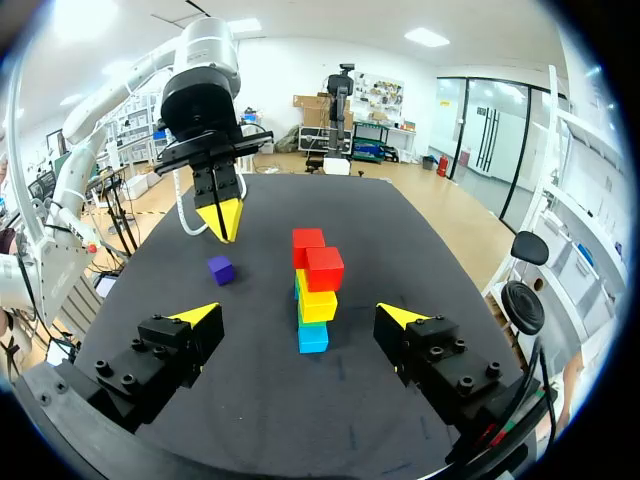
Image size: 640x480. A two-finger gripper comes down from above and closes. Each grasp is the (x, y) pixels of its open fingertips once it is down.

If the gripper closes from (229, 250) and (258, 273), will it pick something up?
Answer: No

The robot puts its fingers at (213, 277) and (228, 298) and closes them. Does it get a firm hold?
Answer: No

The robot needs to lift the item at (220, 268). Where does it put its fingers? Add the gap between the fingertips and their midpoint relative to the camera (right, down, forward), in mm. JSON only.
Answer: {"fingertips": [[206, 280], [236, 267]], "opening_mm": 54, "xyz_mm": [-132, 63, 307]}

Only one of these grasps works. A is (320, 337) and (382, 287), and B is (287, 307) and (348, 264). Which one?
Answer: B

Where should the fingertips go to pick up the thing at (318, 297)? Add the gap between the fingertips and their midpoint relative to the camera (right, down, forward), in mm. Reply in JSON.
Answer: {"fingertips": [[273, 269], [348, 263]], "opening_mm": 81, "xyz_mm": [6, 35, 222]}

